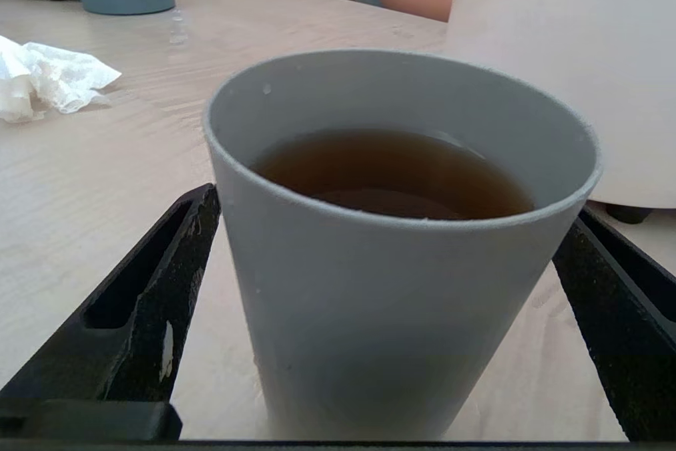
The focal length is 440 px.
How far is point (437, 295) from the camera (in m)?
0.070
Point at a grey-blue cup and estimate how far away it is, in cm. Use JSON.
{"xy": [383, 296], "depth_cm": 7.0}
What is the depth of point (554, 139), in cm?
9.8
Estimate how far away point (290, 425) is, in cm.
11.6
